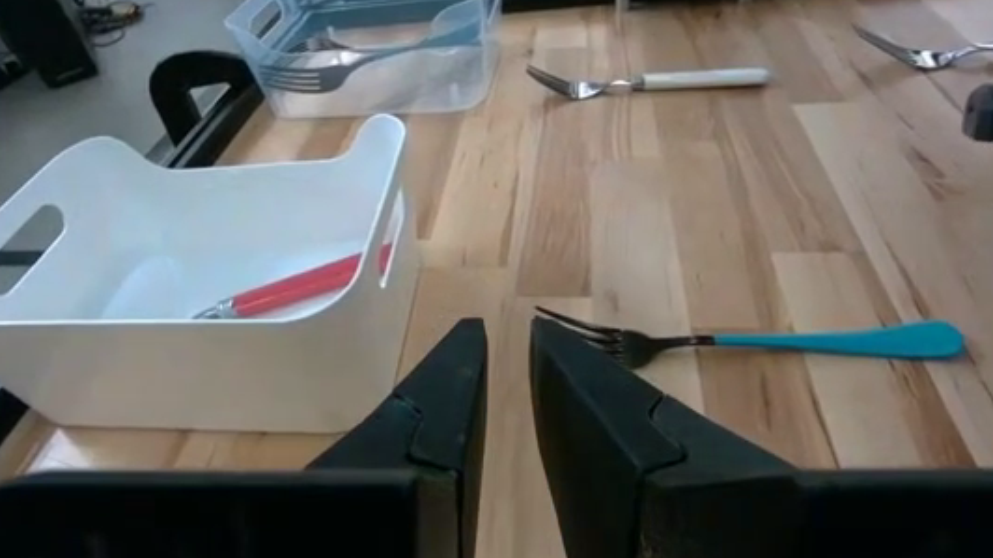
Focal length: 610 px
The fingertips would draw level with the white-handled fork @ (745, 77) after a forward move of 13.4 inches.
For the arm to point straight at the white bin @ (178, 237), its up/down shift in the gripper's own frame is 2.6 inches down.
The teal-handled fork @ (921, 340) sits 9.1 inches from the gripper's fingertips.
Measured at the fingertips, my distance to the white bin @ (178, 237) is 12.3 inches.
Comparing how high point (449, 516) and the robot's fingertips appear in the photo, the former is lower.
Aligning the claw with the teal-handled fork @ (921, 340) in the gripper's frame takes 7.2 inches right and 2.7 inches down.
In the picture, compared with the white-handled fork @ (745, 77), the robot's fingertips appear lower.
